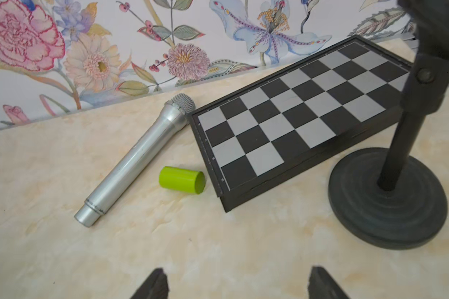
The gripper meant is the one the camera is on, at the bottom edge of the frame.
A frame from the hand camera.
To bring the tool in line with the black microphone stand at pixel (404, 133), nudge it right.
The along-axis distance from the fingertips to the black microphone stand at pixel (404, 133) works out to 12.5 cm.
